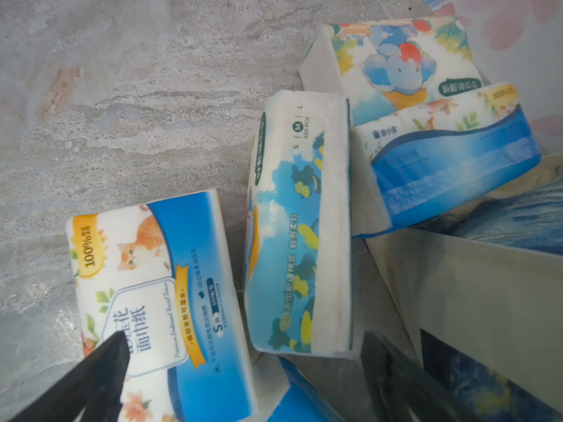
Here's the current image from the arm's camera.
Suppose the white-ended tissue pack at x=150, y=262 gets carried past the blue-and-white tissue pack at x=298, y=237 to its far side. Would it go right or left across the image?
right

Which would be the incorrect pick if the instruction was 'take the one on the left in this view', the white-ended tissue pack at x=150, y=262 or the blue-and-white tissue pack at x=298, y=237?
the blue-and-white tissue pack

